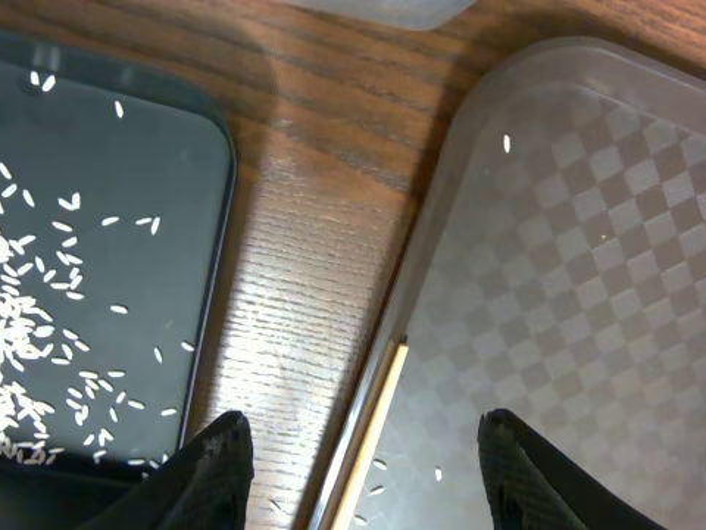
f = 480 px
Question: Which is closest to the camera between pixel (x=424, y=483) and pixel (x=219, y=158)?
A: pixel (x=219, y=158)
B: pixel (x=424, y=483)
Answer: A: pixel (x=219, y=158)

